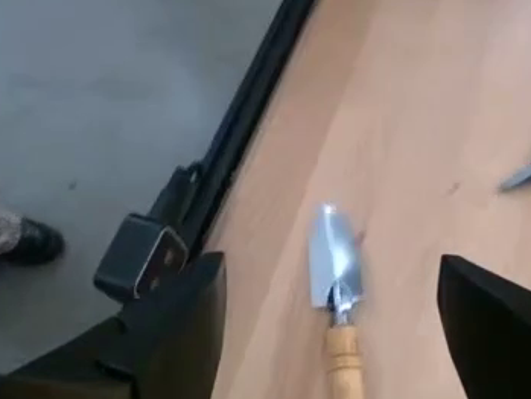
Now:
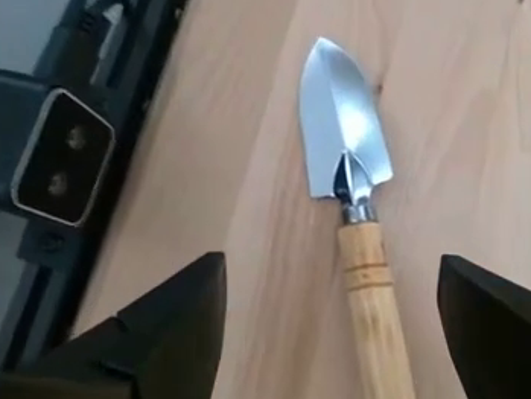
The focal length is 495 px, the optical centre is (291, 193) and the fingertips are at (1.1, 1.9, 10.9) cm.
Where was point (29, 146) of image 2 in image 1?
[147, 261]
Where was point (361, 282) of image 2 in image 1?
[340, 365]
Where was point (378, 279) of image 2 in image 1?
[351, 363]
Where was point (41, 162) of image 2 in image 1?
[149, 270]
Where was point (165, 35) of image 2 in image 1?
[221, 190]
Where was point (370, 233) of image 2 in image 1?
[349, 332]
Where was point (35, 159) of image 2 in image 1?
[147, 268]
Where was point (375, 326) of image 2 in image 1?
[347, 394]
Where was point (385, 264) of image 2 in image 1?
[357, 354]
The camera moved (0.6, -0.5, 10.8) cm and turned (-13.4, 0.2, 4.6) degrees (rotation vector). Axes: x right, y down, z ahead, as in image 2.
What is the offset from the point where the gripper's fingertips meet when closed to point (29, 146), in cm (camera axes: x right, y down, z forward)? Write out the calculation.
In image 1: (147, 261)
Lens distortion: small
Without the rotation = (147, 261) rotated by (13.4, -0.2, -4.6) degrees = (147, 156)
Parallax in x = 147 − 29 = 118 px
Pixels from centre = 147 − 291 = -144 px
Depth = (focal length × move right − pixels from centre × move ahead) ÷ parallax = (495 × 0.6 − (-144) × 10.8) ÷ 118 = (297 − (-1555.2)) ÷ 118 = 1852.2 ÷ 118 = 15.7 cm
Right of the camera = (x − centre x) × depth ÷ focal length = (29 − 291) × 15.7 ÷ 495 = -8.3 cm
Down from the camera = (y − centre y) × depth ÷ focal length = (146 − 193) × 15.7 ÷ 495 = -1.5 cm
Offset = (right, down, depth) − fingertips = (-8.3, -1.5, 15.7) − (1.1, 1.9, 10.9) = (-9.4, -3.4, 4.8) cm
Between the fingers? no
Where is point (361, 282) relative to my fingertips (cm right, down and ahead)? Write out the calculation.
In image 1: (340, 365)
Lens distortion: small
Without the rotation = (340, 365) rotated by (13.4, -0.2, -4.6) degrees = (344, 239)
Parallax in y = 239 − 282 = -43 px
Pixels from centre = 239 − 193 = 46 px
Depth = (focal length × move down − pixels from centre × move ahead) ÷ parallax = (495 × (-0.5) − 46 × 10.8) ÷ (-43) = (-247.5 − 496.8) ÷ (-43) = -744.3 ÷ (-43) = 17.3 cm
Right of the camera = (x − centre x) × depth ÷ focal length = (361 − 291) × 17.3 ÷ 495 = 2.4 cm
Down from the camera = (y − centre y) × depth ÷ focal length = (282 − 193) × 17.3 ÷ 495 = 3.1 cm
Offset = (right, down, depth) − fingertips = (2.4, 3.1, 17.3) − (1.1, 1.9, 10.9) = (1.3, 1.2, 6.4) cm
Between the fingers? no
